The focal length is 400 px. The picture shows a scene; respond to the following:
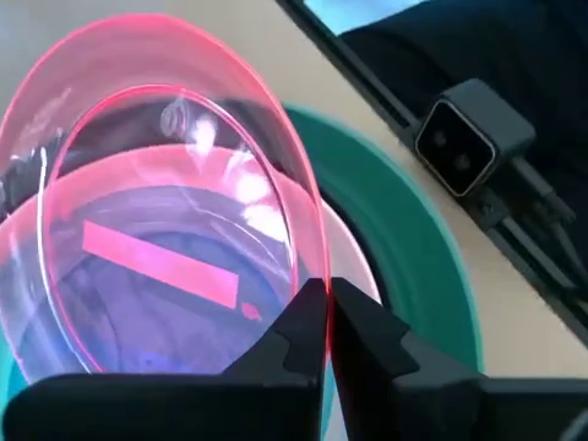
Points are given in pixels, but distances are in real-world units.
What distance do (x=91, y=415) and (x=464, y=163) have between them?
0.703 ft

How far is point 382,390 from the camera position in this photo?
0.205ft

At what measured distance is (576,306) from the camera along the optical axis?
8.29 inches

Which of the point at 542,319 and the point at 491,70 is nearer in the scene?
the point at 542,319

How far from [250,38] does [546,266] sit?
0.242 metres

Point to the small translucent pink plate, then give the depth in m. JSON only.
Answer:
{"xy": [148, 233], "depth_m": 0.148}

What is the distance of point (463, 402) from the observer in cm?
4.0

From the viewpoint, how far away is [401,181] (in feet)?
0.648

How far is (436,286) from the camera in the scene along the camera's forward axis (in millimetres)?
177

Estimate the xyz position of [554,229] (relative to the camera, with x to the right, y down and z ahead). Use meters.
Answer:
(0.134, 0.005, 0.205)

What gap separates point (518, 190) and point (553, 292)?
6.0 cm

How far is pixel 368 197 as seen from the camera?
20.4 centimetres

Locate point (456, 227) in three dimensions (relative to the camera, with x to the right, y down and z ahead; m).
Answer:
(0.093, 0.004, 0.229)

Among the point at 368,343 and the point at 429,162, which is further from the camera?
the point at 429,162

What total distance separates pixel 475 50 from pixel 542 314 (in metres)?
0.341

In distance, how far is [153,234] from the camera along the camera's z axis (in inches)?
5.83

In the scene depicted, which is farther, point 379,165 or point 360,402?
point 379,165

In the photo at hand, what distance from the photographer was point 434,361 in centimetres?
6.2
